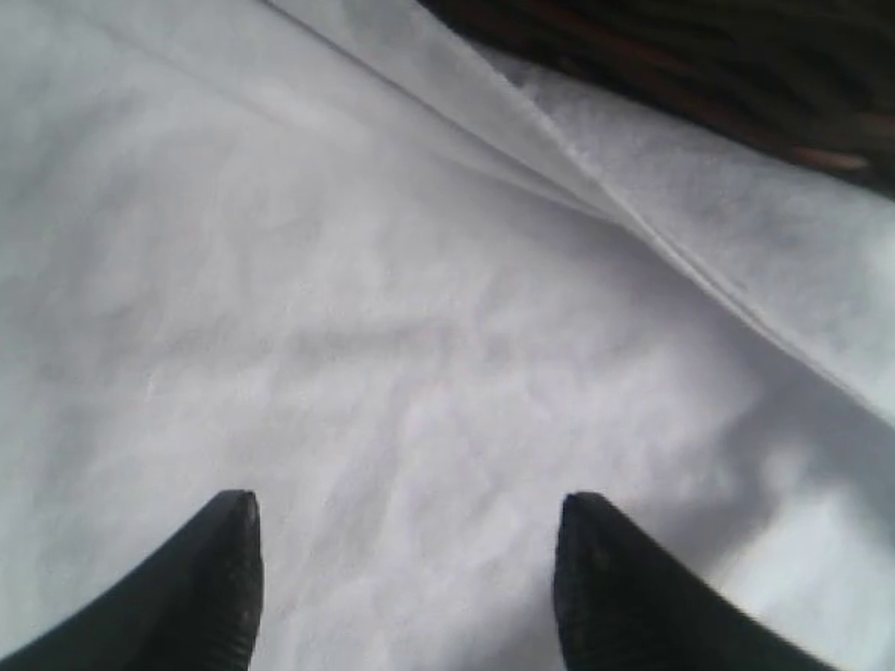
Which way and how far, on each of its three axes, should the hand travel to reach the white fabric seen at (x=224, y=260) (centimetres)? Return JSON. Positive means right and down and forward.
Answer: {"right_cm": -4.3, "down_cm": -2.6, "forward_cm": 7.5}
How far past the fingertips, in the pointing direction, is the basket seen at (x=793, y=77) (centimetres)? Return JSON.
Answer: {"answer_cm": 4.3}
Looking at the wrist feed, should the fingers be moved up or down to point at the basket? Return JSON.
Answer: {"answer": "up"}
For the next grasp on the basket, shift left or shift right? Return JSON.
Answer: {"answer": "right"}
